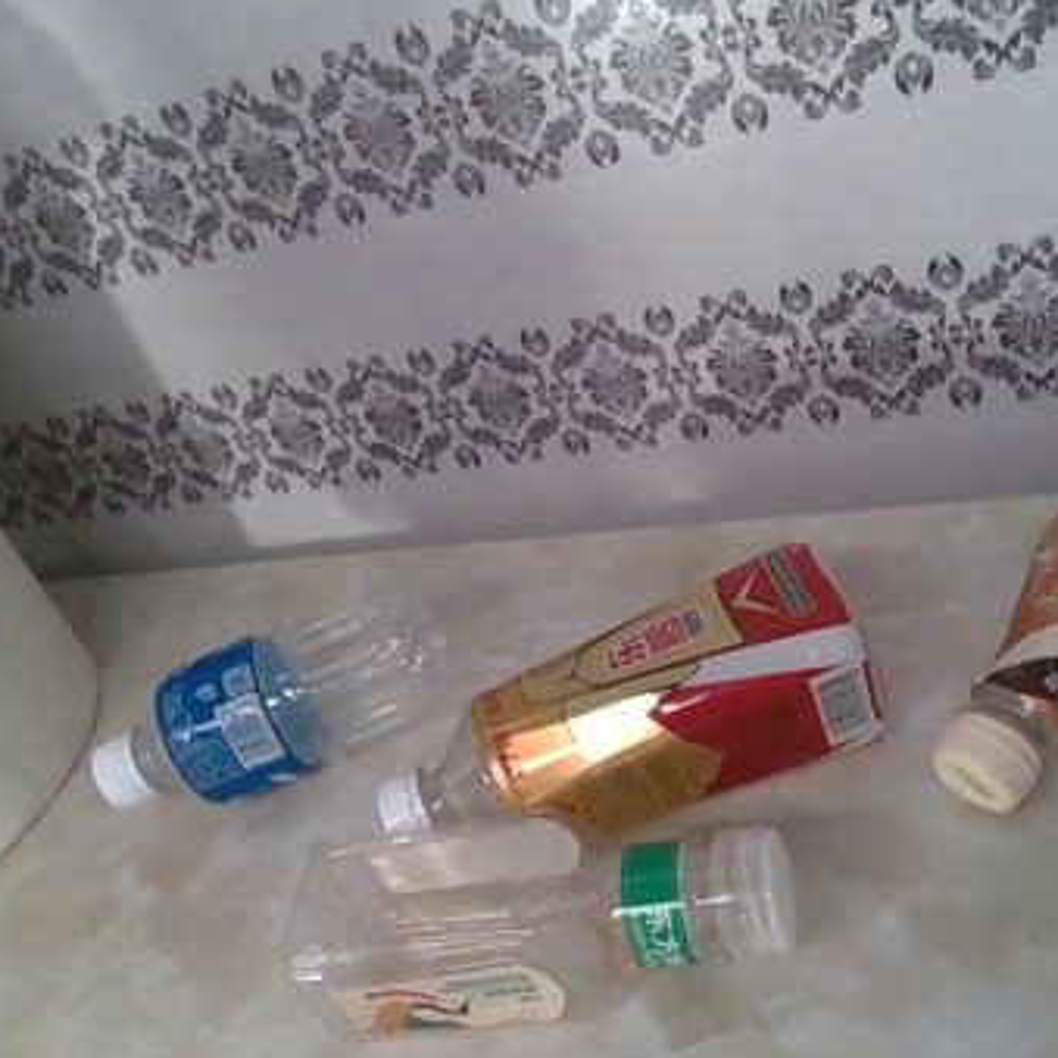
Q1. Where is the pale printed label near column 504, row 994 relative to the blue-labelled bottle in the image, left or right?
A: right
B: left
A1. A

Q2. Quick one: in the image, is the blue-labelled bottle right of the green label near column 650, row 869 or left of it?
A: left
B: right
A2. A

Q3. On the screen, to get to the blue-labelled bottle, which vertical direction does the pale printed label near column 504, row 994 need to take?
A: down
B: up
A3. B

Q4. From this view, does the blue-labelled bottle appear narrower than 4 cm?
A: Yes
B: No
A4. B

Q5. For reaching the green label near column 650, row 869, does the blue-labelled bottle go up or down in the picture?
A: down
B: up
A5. A

